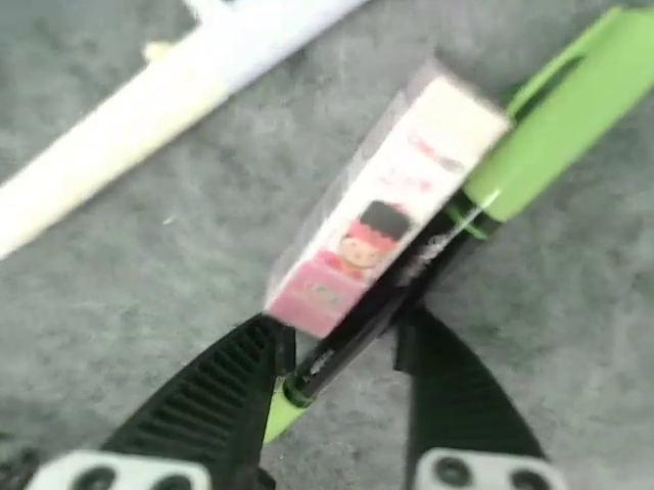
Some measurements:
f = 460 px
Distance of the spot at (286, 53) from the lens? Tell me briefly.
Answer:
8.2 cm.
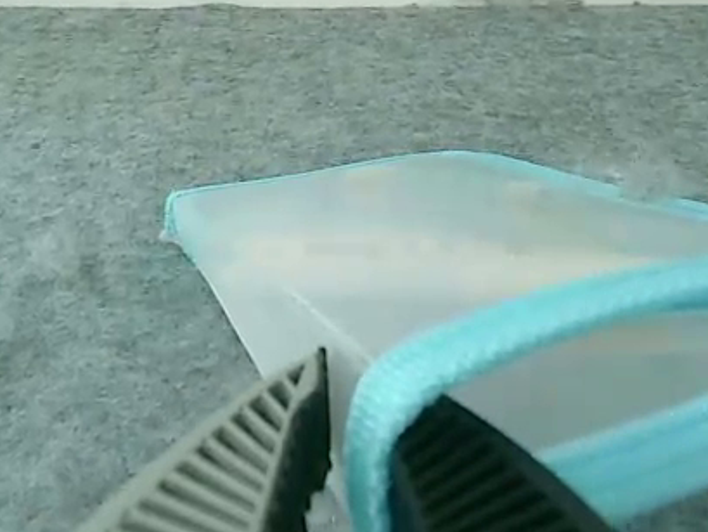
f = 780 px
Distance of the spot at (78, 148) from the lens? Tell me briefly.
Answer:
35.7 cm.
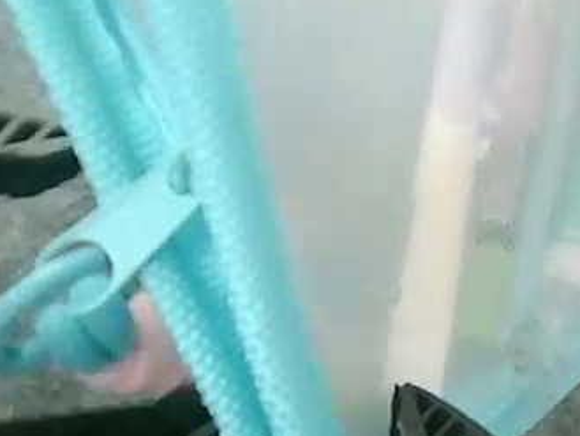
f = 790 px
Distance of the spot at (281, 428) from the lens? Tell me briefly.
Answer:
9.7 cm.
